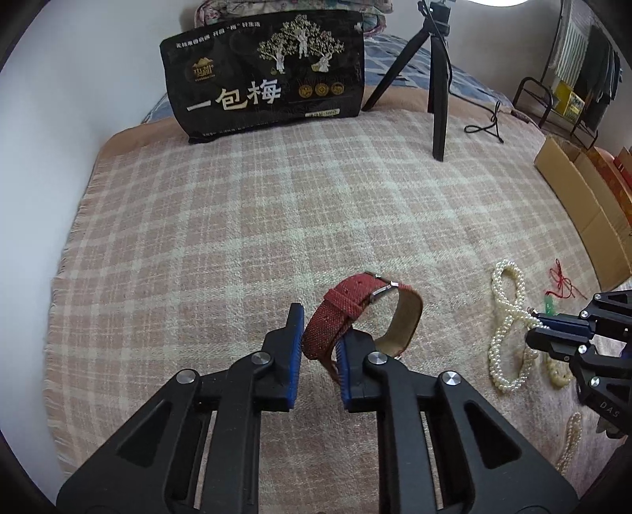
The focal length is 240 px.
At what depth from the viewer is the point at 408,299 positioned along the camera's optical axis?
0.117m

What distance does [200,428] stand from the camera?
0.177ft

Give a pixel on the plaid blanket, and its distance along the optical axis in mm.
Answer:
(237, 221), 194 mm

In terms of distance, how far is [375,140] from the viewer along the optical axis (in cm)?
26.1

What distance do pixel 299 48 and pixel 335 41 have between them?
4.4cm

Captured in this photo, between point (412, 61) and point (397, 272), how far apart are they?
2.608 feet

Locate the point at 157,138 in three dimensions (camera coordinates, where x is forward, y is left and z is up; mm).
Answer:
(274, 232, 162)

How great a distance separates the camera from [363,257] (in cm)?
17.8

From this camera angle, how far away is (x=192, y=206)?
204 mm

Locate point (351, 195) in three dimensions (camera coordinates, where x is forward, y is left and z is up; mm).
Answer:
(211, -31, 47)

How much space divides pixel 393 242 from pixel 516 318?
13.1 centimetres

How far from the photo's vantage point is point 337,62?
0.743ft

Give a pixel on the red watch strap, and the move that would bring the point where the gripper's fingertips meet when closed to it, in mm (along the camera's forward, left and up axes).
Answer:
(335, 316), offset (-34, -8, 7)

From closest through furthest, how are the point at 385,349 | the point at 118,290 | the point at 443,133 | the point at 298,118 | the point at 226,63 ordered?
the point at 385,349
the point at 118,290
the point at 226,63
the point at 443,133
the point at 298,118

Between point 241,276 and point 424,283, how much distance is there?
0.133m

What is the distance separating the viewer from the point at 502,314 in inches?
5.93

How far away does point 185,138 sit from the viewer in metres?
0.269

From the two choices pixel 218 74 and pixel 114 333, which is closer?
pixel 114 333

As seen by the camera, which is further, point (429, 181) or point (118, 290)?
point (429, 181)
